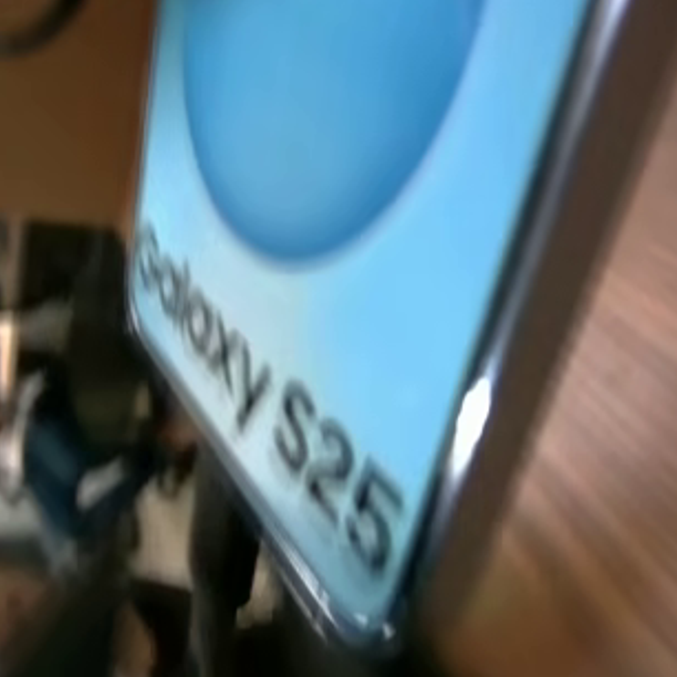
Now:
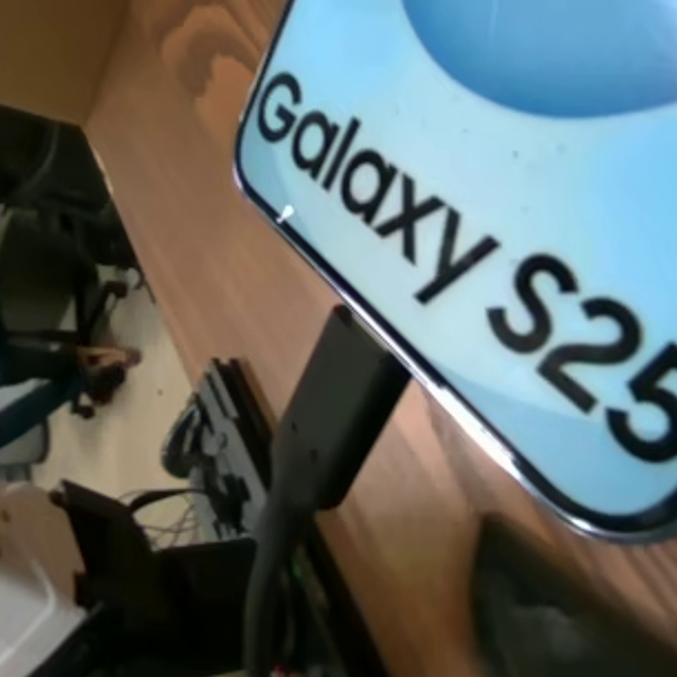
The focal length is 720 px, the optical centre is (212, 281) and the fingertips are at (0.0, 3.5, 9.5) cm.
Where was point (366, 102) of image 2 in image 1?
[192, 256]
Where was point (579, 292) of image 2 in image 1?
[316, 415]
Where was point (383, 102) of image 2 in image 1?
[202, 255]
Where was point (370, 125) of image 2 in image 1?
[195, 275]
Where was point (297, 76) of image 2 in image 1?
[155, 232]
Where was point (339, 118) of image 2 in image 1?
[179, 269]
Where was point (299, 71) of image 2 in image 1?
[155, 228]
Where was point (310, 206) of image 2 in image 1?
[174, 343]
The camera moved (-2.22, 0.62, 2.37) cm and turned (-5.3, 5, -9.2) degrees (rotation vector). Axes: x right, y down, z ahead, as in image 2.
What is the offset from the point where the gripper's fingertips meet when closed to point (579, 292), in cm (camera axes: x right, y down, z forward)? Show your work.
Same point in image 1: (316, 415)
Lens distortion: small
Without the rotation = (316, 415) rotated by (5.3, -5, 9.2) degrees = (235, 356)
Shift in x = 235 − 579 = -344 px
Pixels from centre = 235 − 212 = 23 px
Depth = (focal length × move right − pixels from centre × move ahead) ÷ shift = (720 × (-2.22) − 23 × 2.37) ÷ (-344) = (-1598.4 − 54.51) ÷ (-344) = -1652.91 ÷ (-344) = 4.8 cm
Right of the camera = (x − centre x) × depth ÷ focal length = (579 − 212) × 4.8 ÷ 720 = 2.4 cm
Down from the camera = (y − centre y) × depth ÷ focal length = (292 − 281) × 4.8 ÷ 720 = 0.1 cm
From the fingertips = (right, down, depth) − fingertips = (2.4, 0.1, 4.8) − (0.0, 3.5, 9.5) = (2.4, -3.4, -4.7) cm
Would closing now pinch that exact spot? no
